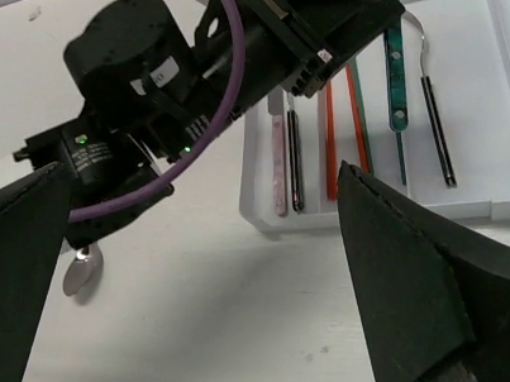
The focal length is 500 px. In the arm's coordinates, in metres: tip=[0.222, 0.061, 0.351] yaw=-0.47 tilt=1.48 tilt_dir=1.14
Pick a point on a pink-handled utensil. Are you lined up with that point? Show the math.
Pink-handled utensil: at (275, 163)
Going straight down, the gripper lands at: (383, 349)
Error right in the image ≈ -0.082 m
Error up in the image ≈ 0.187 m
Image right, in the arm's axes = (cos(yaw), sin(yaw)) = (cos(-0.47), sin(-0.47)) = (0.892, -0.453)
Image up, in the arm's axes = (-sin(yaw), cos(yaw)) = (0.453, 0.892)
Move = error right × image right + error up × image up = -0.082 × (0.892, -0.453) + 0.187 × (0.453, 0.892) = (0.012, 0.204) m
Goal = tip + move = (0.222, 0.061) + (0.012, 0.204) = (0.234, 0.265) m
Distance to move = √(0.012² + 0.204²) = 0.204 m
Lined up (within 0.02 m)? 0.204 ≥ 0.02, so no
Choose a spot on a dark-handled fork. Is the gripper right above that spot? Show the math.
Dark-handled fork: at (434, 119)
Going straight down, the gripper lands at: (383, 349)
Error right in the image ≈ 0.083 m
Error up in the image ≈ 0.200 m
Image right, in the arm's axes = (cos(yaw), sin(yaw)) = (cos(-0.47), sin(-0.47)) = (0.892, -0.453)
Image up, in the arm's axes = (-sin(yaw), cos(yaw)) = (0.453, 0.892)
Move = error right × image right + error up × image up = 0.083 × (0.892, -0.453) + 0.200 × (0.453, 0.892) = (0.165, 0.141) m
Goal = tip + move = (0.222, 0.061) + (0.165, 0.141) = (0.387, 0.202) m
Distance to move = √(0.165² + 0.141²) = 0.217 m
Lined up (within 0.02 m)? 0.217 ≥ 0.02, so no
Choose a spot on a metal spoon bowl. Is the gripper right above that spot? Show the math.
Metal spoon bowl: at (81, 275)
Going straight down, the gripper lands at: (383, 349)
Error right in the image ≈ -0.306 m
Error up in the image ≈ 0.088 m
Image right, in the arm's axes = (cos(yaw), sin(yaw)) = (cos(-0.47), sin(-0.47)) = (0.892, -0.453)
Image up, in the arm's axes = (-sin(yaw), cos(yaw)) = (0.453, 0.892)
Move = error right × image right + error up × image up = -0.306 × (0.892, -0.453) + 0.088 × (0.453, 0.892) = (-0.233, 0.217) m
Goal = tip + move = (0.222, 0.061) + (-0.233, 0.217) = (-0.011, 0.278) m
Distance to move = √((-0.233)² + 0.217²) = 0.318 m
Lined up (within 0.02 m)? 0.318 ≥ 0.02, so no
